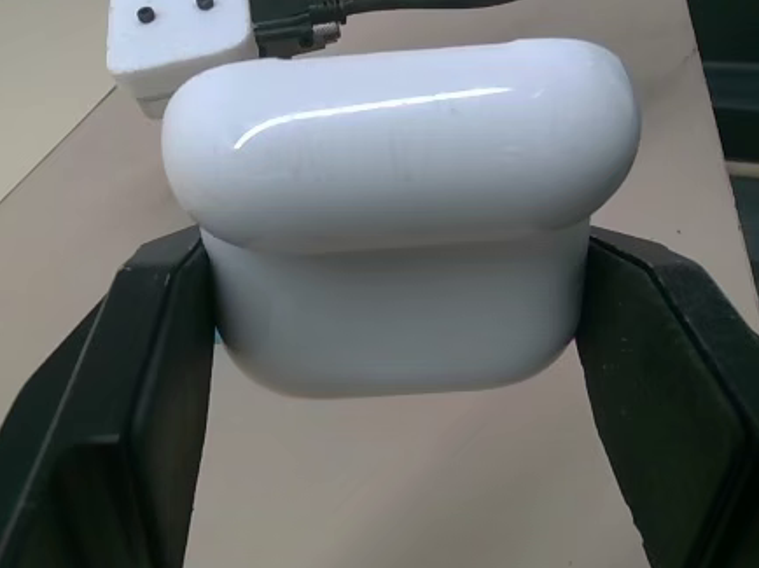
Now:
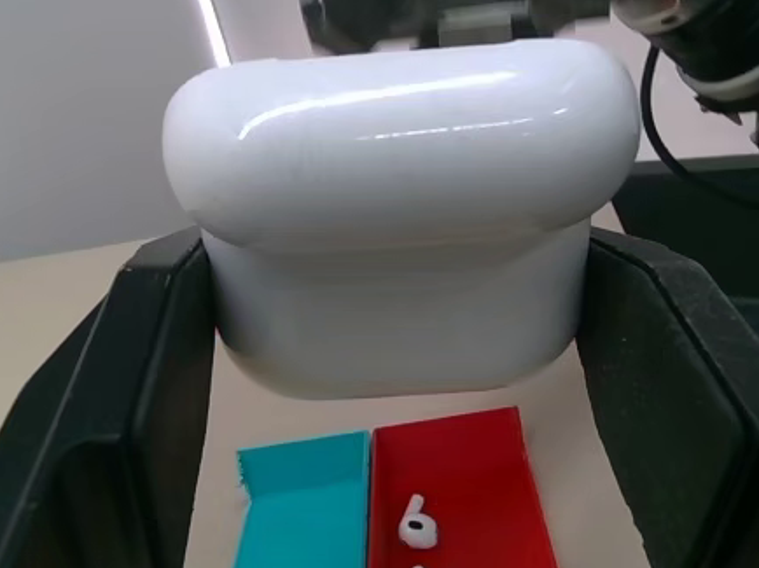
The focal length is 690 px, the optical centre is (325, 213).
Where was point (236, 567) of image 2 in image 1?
hidden
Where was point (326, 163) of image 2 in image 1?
moved
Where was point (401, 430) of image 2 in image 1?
hidden
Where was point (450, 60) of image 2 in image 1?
on the gripper
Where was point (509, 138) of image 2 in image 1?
moved
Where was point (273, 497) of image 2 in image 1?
hidden
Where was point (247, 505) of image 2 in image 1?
hidden
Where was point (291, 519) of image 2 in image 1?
hidden
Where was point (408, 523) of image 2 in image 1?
hidden
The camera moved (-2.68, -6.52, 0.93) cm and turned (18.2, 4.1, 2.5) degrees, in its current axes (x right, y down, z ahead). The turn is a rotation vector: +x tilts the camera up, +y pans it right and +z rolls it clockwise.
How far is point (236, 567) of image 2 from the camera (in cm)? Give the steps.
Match in image 1: hidden, so can't triangulate
Depth by eye ≈ 31.4 cm
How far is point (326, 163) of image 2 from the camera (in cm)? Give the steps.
Match in image 1: it moved, so can't triangulate
Depth by eye ≈ 7.0 cm
